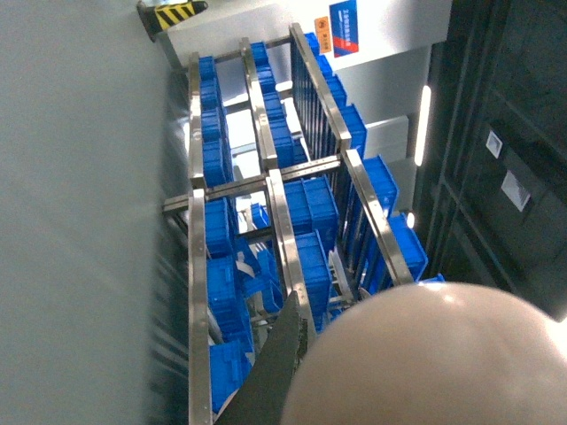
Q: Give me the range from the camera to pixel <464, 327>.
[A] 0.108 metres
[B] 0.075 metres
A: [B]
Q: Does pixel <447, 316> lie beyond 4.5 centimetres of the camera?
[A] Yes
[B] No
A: [A]
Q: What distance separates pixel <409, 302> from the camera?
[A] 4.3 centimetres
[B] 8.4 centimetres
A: [B]
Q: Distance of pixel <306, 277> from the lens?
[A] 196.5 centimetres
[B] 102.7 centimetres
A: [A]
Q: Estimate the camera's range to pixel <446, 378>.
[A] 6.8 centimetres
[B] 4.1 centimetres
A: [A]
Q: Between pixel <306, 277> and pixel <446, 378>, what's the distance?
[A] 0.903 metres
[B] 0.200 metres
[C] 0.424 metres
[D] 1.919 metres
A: [D]
